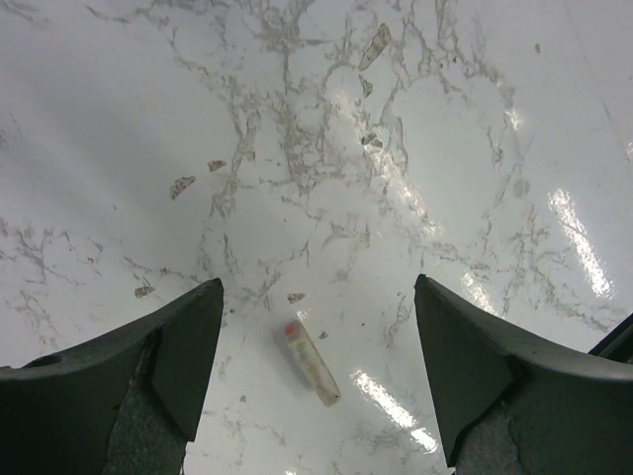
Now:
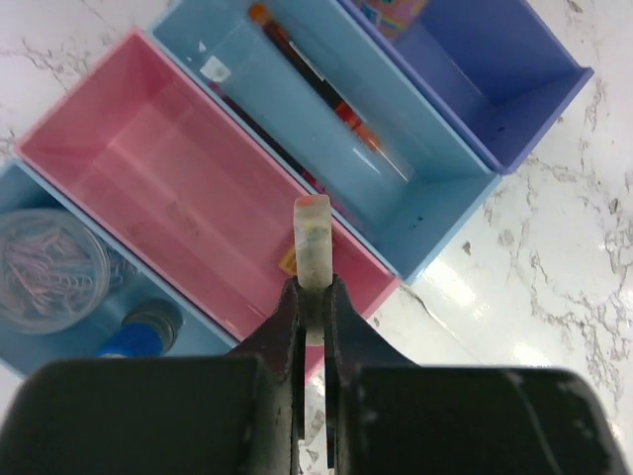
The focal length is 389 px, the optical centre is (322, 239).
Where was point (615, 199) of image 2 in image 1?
out of view
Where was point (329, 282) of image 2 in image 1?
on the gripper
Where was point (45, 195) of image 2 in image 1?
out of view
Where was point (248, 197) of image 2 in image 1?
out of view
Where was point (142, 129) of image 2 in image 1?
out of view
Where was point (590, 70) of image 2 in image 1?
out of view
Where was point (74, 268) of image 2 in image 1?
out of view
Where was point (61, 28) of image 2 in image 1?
out of view
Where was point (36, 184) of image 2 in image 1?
out of view
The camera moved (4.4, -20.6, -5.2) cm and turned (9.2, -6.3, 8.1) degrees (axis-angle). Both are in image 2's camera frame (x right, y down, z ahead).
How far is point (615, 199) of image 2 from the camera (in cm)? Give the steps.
In image 1: out of view, so can't triangulate
Estimated depth ≈ 29.9 cm
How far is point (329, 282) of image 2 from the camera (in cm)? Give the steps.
In image 1: it moves with the camera, so can't triangulate
Estimated depth ≈ 13.2 cm
